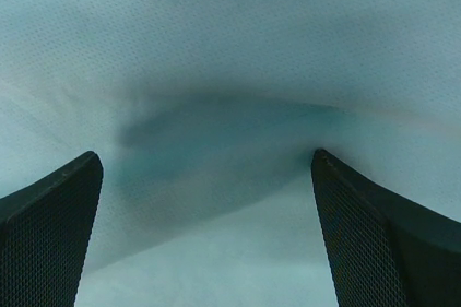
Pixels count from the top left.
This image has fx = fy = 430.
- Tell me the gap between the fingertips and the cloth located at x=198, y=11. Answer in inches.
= 2.0
